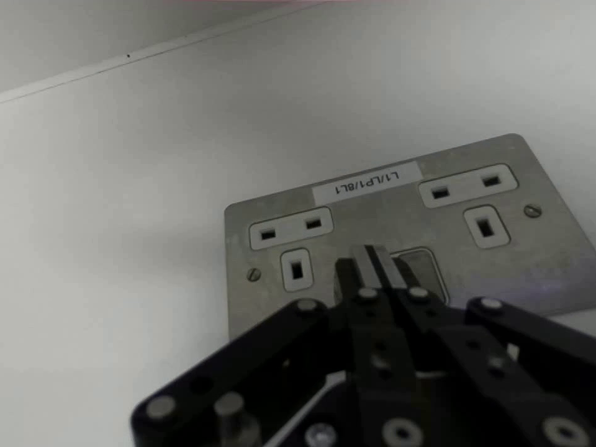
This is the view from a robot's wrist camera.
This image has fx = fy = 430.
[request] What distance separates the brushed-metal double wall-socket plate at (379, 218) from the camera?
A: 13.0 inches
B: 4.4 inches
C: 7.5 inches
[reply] C
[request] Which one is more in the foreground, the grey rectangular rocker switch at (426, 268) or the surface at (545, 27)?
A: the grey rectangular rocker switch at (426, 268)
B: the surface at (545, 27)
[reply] A
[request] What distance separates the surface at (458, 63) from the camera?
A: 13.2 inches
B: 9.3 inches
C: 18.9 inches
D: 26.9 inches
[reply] B
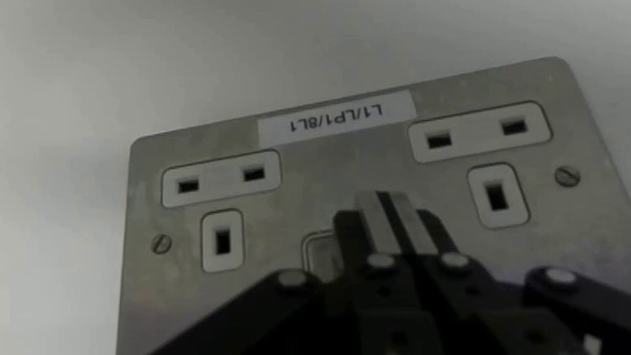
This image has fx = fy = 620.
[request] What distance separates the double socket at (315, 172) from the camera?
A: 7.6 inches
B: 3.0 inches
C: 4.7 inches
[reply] A
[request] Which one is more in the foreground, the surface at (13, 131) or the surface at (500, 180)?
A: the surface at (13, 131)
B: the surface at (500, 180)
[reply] B
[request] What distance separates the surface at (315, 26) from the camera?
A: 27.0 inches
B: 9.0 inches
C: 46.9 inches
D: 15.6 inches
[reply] B
